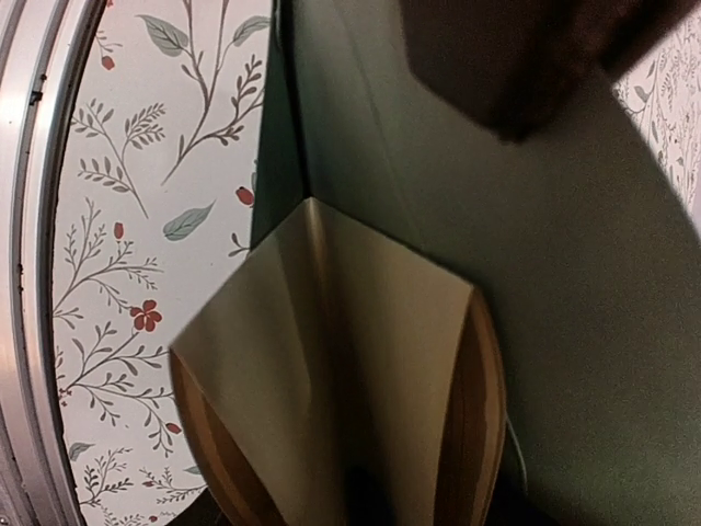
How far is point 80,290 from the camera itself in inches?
6.50

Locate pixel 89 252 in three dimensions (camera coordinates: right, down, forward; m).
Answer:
(-0.138, -0.004, 0.163)

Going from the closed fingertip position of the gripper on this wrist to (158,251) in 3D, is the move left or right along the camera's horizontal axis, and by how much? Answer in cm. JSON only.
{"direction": "left", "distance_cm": 10.2}

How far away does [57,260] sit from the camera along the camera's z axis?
0.513 ft

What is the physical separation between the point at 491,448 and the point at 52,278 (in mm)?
214

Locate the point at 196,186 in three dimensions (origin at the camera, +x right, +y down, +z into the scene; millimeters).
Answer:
(-79, -37, 177)

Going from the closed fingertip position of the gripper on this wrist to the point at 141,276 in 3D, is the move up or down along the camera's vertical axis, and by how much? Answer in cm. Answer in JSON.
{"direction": "up", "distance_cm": 4.4}

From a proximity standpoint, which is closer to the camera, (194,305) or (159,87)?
(159,87)

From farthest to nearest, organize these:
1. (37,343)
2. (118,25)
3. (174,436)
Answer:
(174,436) > (37,343) > (118,25)

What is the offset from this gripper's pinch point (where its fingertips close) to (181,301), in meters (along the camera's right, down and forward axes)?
(-0.094, -0.030, 0.095)

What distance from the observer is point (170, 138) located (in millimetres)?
165

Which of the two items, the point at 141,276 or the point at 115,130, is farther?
the point at 141,276

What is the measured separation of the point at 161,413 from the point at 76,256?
0.355 feet

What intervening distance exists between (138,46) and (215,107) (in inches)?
2.15

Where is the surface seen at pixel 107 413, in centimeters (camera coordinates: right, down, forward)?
(-15.2, 9.6, 18.6)

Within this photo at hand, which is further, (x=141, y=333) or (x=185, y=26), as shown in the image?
(x=141, y=333)

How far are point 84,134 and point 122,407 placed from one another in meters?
0.159

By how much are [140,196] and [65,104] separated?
0.066 m

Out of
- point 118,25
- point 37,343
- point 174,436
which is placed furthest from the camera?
point 174,436

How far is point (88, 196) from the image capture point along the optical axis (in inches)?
6.14

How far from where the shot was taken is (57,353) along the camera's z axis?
0.166 m

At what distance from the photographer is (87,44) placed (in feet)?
0.440

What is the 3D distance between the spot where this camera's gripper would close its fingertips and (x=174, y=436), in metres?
0.173

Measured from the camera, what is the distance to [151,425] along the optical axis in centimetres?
19.8

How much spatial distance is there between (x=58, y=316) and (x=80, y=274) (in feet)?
0.099

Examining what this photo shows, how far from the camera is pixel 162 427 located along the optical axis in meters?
0.201

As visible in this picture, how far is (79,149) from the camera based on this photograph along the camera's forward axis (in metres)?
0.148
